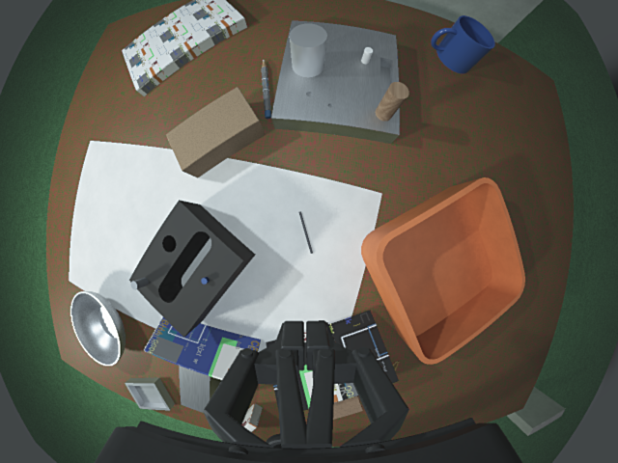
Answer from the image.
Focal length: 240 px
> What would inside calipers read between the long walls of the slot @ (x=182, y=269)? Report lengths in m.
0.029
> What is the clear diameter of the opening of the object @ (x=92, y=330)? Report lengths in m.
0.144
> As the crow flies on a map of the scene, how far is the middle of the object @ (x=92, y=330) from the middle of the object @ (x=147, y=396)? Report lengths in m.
0.168
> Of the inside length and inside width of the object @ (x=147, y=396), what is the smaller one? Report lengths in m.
0.056
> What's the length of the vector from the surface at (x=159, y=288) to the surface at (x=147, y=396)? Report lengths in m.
0.309
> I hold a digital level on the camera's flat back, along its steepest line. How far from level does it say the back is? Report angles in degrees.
1
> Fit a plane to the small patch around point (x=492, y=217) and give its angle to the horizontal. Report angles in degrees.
90
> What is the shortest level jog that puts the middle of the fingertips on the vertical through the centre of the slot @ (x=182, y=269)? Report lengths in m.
0.160
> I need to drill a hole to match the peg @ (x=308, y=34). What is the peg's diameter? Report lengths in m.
0.048
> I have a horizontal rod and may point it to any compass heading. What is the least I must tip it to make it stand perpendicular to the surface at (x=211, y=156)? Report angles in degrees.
1
